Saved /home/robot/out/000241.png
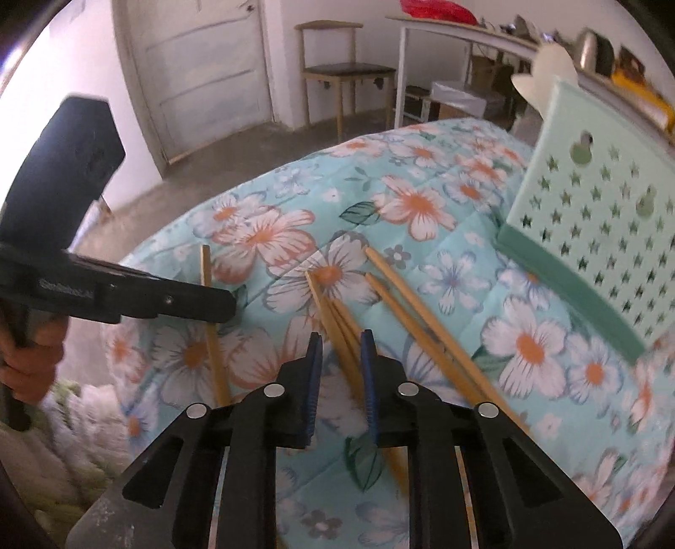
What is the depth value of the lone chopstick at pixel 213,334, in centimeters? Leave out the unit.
11.9
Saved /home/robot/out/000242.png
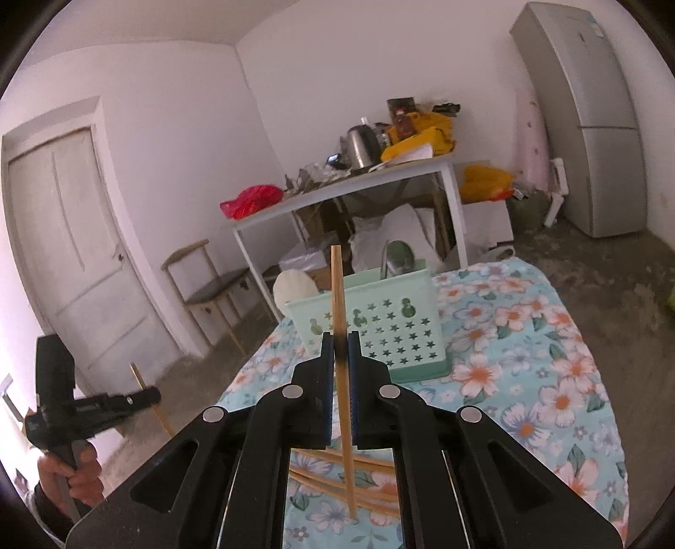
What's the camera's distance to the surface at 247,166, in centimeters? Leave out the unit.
208.0
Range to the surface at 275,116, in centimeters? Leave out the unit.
214.1
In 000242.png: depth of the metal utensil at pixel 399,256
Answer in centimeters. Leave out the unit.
29.5
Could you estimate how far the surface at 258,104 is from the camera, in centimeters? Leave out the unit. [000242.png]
212.8
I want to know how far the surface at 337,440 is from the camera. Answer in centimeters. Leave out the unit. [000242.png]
25.4
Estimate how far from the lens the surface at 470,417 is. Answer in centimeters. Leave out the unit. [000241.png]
6.5
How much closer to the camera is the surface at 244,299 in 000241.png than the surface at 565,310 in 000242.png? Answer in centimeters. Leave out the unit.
16.6
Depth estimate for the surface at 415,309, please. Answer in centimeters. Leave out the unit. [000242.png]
27.8
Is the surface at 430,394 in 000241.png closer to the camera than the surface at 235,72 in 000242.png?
Yes.
